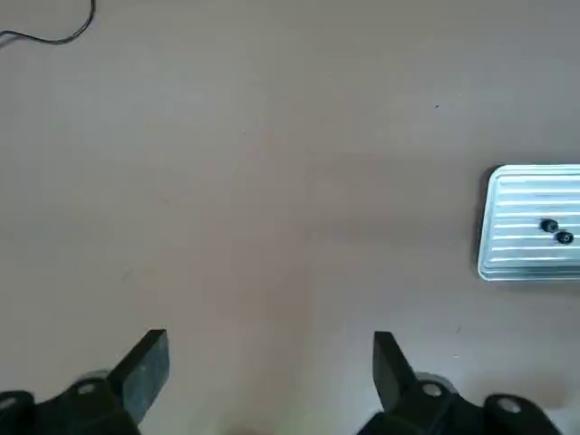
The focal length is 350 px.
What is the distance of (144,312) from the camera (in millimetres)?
613

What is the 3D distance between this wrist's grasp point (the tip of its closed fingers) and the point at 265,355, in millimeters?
524

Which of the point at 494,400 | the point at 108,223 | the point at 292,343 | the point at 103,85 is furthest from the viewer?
the point at 292,343

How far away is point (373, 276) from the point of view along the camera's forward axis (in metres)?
0.609

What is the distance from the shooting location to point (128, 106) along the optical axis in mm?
530

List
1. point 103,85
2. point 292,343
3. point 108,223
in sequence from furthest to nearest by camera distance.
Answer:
point 292,343, point 108,223, point 103,85

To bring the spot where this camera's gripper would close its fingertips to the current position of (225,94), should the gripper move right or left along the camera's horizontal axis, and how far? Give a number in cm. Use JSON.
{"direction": "left", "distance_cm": 9.2}

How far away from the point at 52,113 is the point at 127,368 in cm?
56.5

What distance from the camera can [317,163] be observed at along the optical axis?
1.833 ft

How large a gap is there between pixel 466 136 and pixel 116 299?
643 millimetres

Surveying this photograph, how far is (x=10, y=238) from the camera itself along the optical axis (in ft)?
1.884

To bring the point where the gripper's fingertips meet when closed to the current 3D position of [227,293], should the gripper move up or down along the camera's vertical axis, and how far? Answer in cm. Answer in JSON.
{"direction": "down", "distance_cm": 7.2}

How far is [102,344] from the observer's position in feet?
2.056

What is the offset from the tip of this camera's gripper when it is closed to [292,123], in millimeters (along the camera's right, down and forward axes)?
(9, -203, 387)

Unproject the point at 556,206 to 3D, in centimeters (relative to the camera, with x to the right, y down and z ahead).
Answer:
(44.4, -2.7, 58.3)

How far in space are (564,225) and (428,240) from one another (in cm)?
23.2

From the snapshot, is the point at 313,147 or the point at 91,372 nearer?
the point at 313,147

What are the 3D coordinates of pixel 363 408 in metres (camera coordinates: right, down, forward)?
(0.140, 0.360, 0.677)

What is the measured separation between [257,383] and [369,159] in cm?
45.4

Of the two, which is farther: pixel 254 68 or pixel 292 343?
pixel 292 343

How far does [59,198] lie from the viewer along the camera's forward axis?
1.840 feet

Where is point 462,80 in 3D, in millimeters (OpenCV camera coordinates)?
(262, -218, 534)

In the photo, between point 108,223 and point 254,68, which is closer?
point 254,68

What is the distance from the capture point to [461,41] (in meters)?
0.520

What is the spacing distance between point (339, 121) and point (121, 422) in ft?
1.708

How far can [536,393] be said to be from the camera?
0.679m

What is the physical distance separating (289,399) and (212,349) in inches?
7.02
